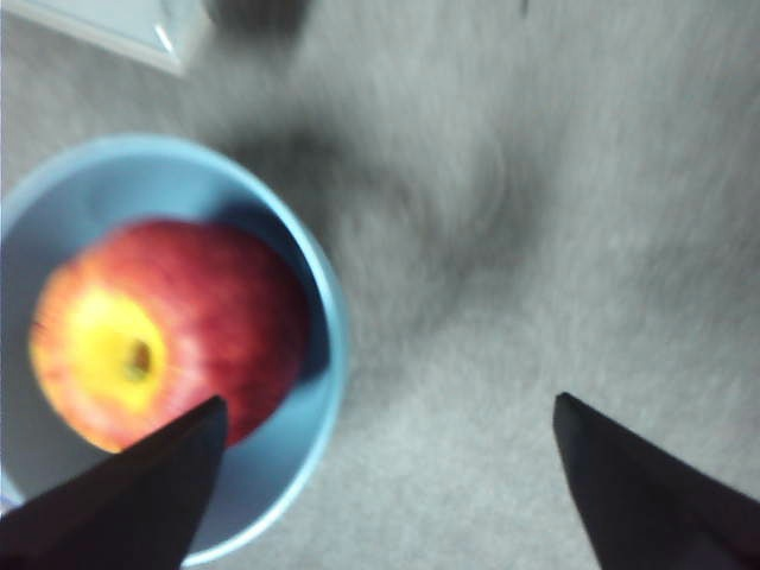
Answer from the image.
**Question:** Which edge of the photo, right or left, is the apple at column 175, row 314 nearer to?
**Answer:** Left.

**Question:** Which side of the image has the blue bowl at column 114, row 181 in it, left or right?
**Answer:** Left.

